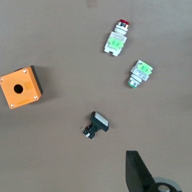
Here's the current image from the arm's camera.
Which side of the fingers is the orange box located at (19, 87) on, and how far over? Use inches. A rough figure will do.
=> 4 inches to the left
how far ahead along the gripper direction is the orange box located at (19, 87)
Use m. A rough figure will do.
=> 0.37 metres
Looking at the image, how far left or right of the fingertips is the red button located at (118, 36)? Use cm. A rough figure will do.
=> 11 centimetres to the right
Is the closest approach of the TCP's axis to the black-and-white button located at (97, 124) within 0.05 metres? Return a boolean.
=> false
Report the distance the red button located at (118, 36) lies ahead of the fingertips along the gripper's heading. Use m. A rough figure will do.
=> 0.38 metres
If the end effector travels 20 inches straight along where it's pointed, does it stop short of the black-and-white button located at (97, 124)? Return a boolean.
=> false
